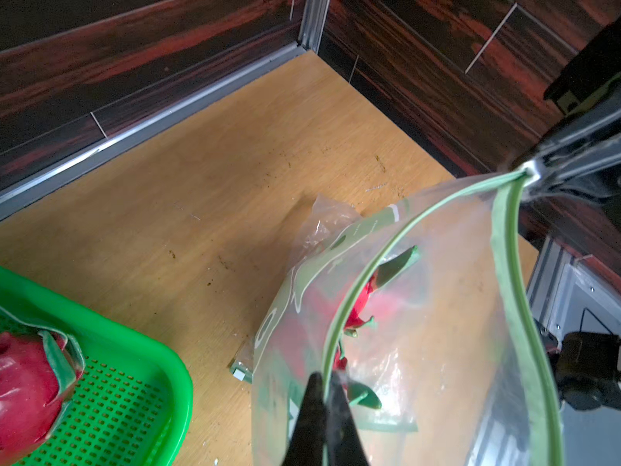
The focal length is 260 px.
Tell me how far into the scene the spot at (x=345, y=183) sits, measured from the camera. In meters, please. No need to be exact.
0.52 m

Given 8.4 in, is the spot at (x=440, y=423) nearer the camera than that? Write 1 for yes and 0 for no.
0

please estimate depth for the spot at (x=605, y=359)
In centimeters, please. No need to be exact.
33 cm

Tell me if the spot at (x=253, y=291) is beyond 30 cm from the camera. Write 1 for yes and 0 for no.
1

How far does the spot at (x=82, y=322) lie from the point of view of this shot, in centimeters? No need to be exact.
26 cm

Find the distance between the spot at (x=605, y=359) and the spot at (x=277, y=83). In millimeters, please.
706 mm

